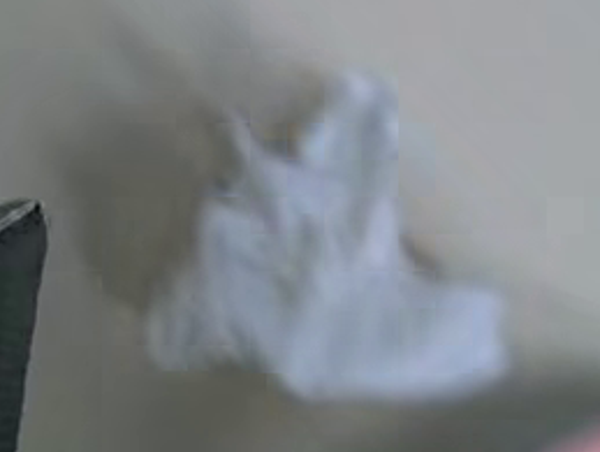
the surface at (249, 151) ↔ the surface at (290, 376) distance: 5.1 cm
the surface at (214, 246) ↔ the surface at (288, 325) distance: 1.9 cm
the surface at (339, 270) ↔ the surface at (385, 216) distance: 1.9 cm
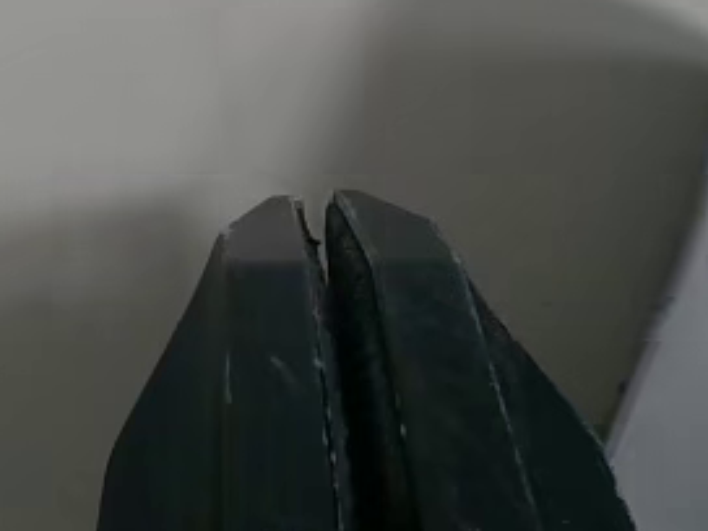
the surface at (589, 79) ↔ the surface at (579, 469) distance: 7.7 cm
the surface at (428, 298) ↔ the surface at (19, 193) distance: 4.9 cm
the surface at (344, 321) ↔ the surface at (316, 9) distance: 5.9 cm
